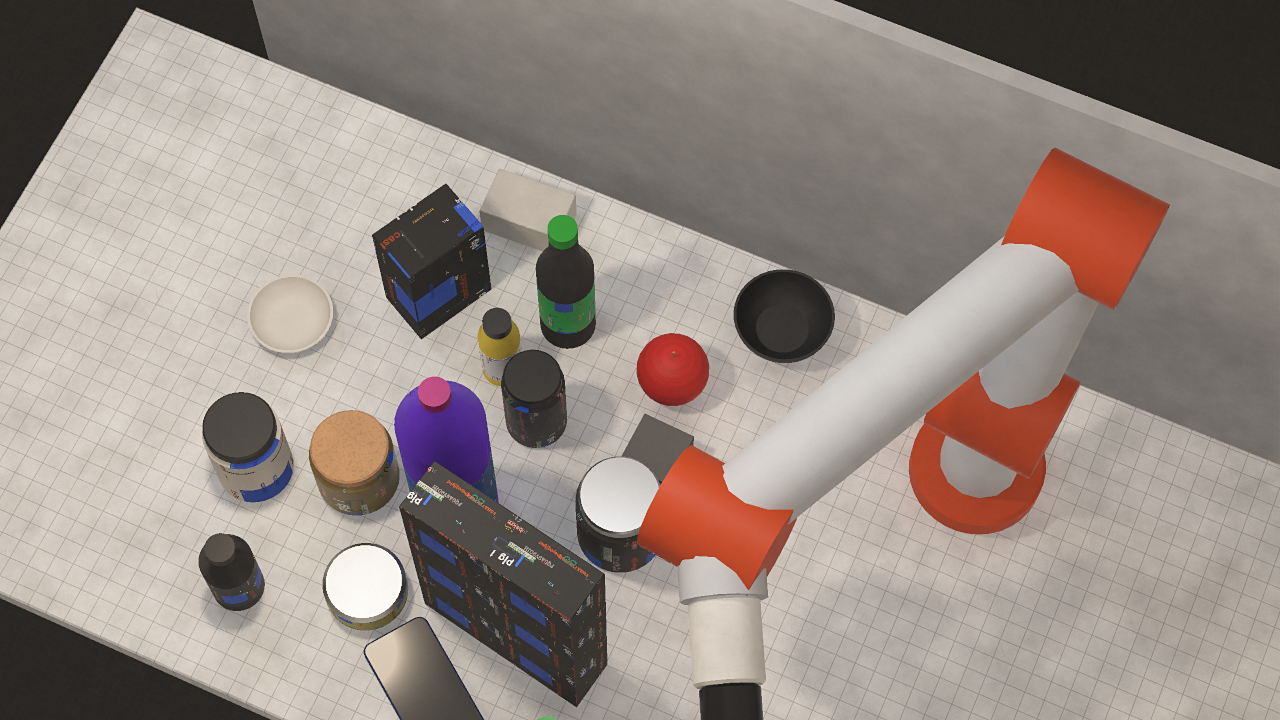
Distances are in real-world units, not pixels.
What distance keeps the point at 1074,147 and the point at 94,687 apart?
1.454 meters

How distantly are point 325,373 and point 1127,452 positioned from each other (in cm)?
85.5

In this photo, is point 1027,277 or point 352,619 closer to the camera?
point 1027,277

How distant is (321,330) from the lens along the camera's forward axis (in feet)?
8.304

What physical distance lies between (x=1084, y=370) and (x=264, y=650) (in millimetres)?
1137

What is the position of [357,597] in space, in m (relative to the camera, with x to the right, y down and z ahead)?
(-0.286, 0.240, 2.389)

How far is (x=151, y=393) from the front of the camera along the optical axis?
8.245 feet

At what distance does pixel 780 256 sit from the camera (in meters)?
3.058

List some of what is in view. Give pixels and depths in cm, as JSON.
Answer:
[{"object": "jar", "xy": [354, 462], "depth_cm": 238.2}]

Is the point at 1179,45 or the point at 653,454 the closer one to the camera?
the point at 653,454

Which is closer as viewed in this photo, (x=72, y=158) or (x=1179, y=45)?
(x=72, y=158)

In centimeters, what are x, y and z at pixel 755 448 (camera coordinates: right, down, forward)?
(10.6, 8.1, 216.4)

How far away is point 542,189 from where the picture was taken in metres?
2.556

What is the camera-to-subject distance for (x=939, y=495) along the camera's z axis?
2435 millimetres

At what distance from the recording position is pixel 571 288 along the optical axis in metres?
2.403

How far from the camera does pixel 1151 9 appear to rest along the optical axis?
11.438ft

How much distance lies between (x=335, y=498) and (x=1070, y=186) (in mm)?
819

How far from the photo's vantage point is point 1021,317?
6.948 ft
